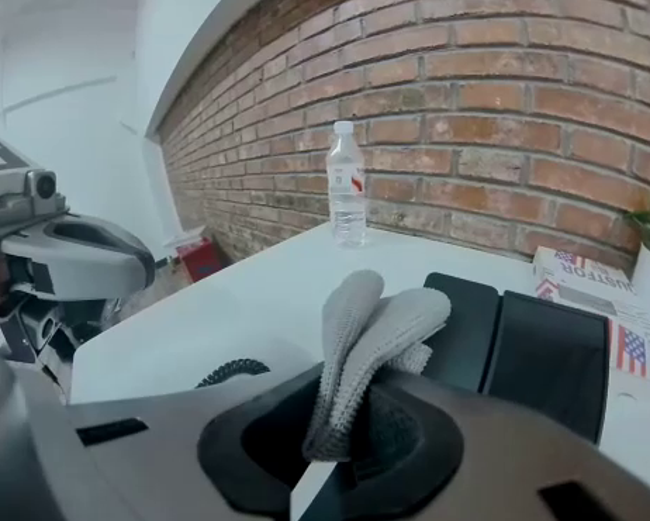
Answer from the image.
Prompt: Would you say the cloth near column 369, row 330 sits under 2.7 inches away from the camera? Write 1 for yes and 0 for no.
Response: 0

Prompt: Say the depth of point column 176, row 245. In inches, please. Just the number.
Response: 47.4

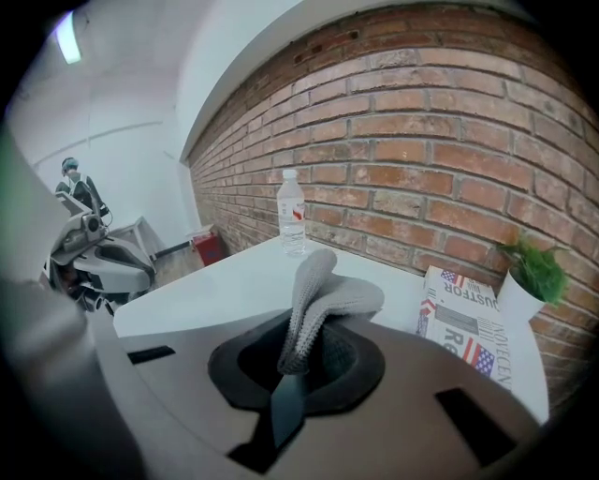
Prompt: Would you say point column 231, row 254 sits under 20 inches away from the camera? Write 1 for yes and 0 for no.
Response: 0

Prompt: Say the depth of the grey knitted cloth near column 318, row 301. In inches, please. Just the number.
Response: 3.5

